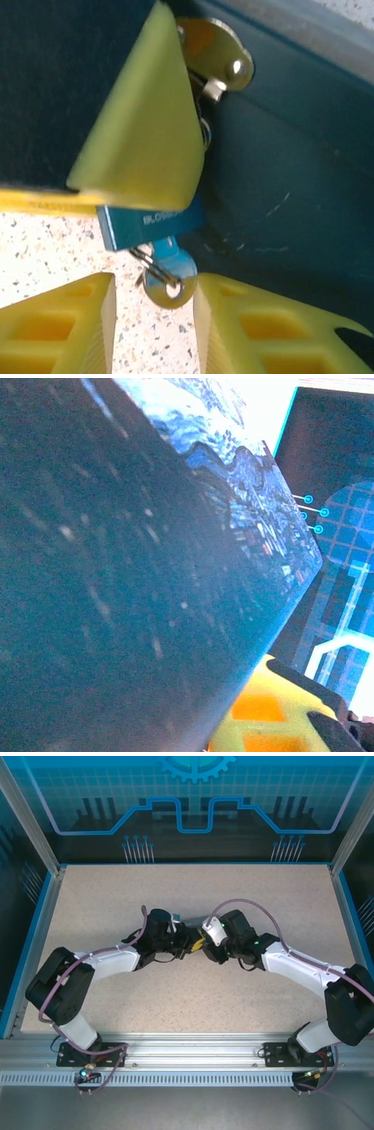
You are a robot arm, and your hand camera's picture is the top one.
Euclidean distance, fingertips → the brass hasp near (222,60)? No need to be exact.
about 2 inches

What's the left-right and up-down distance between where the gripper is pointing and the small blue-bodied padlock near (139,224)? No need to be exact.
left: 0 inches, up: 1 inch

